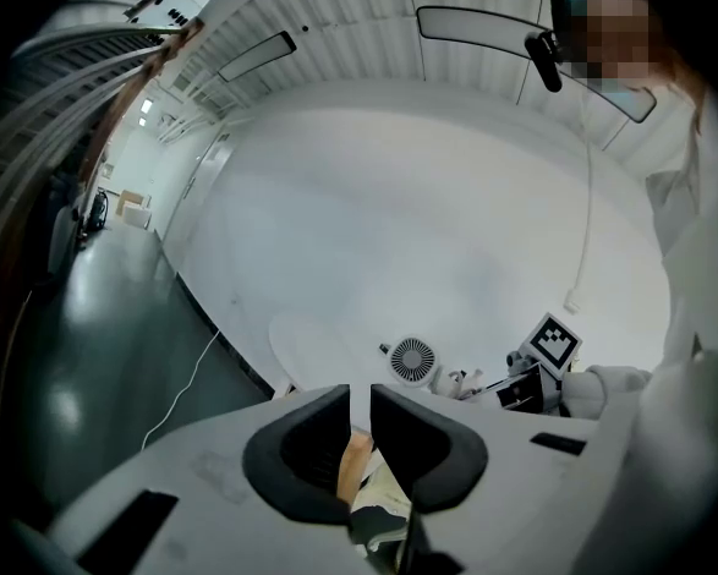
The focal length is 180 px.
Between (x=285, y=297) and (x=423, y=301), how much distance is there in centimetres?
74.4

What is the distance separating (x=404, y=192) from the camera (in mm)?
885

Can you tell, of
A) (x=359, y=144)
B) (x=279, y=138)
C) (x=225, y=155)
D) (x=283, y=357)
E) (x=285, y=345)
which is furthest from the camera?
(x=225, y=155)

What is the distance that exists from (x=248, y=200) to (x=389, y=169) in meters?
1.088

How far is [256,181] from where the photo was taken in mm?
1275

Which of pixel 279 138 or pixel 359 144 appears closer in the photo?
pixel 359 144

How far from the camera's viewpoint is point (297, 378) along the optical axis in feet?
0.839

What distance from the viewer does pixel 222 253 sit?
1.281m

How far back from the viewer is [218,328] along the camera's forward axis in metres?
1.191

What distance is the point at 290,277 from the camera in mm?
1026

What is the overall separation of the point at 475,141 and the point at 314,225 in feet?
3.449

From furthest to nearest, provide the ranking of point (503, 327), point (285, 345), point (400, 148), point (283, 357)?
1. point (400, 148)
2. point (503, 327)
3. point (285, 345)
4. point (283, 357)

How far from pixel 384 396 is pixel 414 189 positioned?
1004 millimetres

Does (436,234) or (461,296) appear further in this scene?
(436,234)

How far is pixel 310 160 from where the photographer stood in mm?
1120

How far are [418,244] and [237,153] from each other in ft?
6.727

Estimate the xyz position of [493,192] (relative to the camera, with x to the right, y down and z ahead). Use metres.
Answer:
(0.661, -0.474, 0.747)

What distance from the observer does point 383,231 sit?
89.2cm

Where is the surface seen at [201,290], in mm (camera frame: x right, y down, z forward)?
(-1384, 13, 1331)

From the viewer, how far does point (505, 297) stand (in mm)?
682

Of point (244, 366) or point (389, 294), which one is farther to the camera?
point (244, 366)

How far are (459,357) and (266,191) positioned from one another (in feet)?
5.239

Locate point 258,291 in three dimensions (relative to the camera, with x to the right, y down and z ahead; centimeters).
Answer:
(-63.8, 2.3, 109.2)
